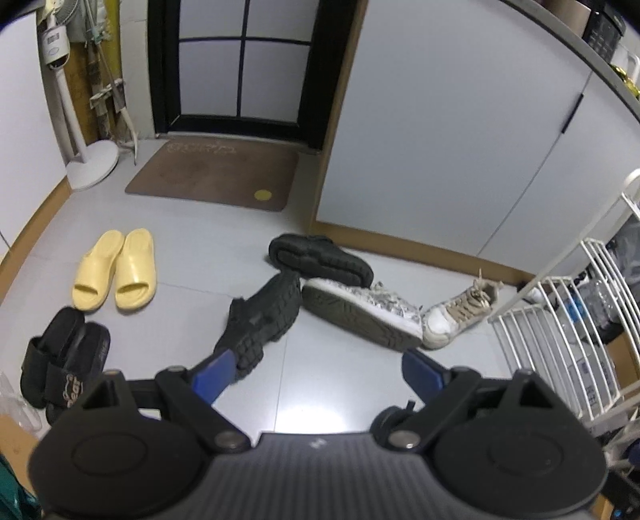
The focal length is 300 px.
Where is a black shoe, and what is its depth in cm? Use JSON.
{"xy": [314, 257], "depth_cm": 68.4}
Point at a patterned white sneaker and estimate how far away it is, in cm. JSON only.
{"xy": [379, 315], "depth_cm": 60.6}
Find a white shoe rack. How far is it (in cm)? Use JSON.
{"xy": [543, 338], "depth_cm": 77.7}
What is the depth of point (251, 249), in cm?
77.2
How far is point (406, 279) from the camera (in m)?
0.805
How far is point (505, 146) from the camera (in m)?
0.495
